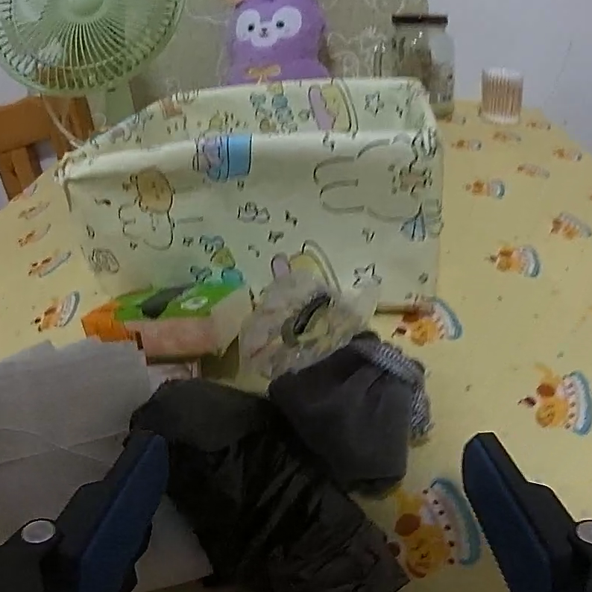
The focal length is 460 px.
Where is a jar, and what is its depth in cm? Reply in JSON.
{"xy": [420, 50], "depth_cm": 48.4}
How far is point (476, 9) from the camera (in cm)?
52.8
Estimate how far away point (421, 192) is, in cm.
19.3
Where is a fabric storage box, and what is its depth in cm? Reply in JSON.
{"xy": [250, 184], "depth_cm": 20.1}
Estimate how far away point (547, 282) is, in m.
0.25
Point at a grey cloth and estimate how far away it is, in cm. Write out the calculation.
Pixel: (357, 406)
Endpoints: (327, 357), (406, 461)
Size in the image = √((406 - 327)² + (461 - 357)²) = 131 px
Actual size ≈ 4.7 cm
Depth = focal length · actual size / size in the image = 460 · 4.7 / 131 = 16.5 cm
